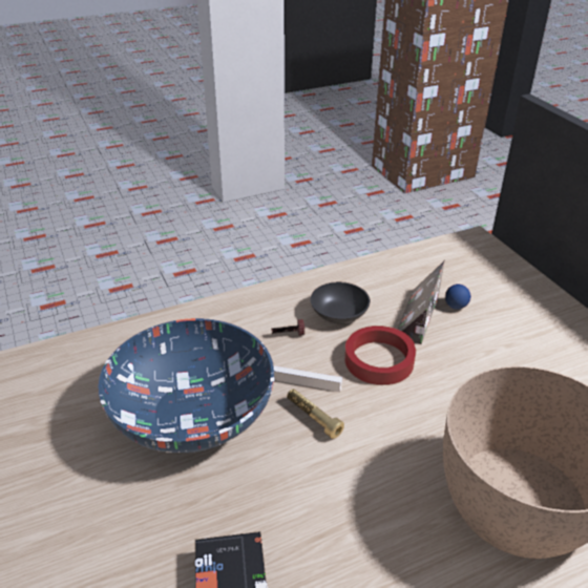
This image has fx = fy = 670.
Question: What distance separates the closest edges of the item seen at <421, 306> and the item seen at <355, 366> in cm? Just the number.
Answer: 0.6

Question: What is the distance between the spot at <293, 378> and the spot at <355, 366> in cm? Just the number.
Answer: 8.5

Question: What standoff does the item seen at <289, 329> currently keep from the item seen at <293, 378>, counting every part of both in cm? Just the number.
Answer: 7.5

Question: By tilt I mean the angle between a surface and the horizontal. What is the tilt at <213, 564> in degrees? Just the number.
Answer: 0

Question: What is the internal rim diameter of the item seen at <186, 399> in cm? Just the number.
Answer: 20.7

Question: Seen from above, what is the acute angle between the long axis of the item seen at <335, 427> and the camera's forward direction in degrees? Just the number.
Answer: 43

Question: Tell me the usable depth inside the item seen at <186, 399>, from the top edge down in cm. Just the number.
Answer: 6.5

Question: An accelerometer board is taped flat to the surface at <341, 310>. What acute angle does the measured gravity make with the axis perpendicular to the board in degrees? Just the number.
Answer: 0

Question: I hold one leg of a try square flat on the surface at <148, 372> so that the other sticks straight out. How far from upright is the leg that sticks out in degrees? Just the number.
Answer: 38

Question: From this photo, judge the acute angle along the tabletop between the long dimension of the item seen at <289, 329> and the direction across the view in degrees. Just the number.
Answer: 10

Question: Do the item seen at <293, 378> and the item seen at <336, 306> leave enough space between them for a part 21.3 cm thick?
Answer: No

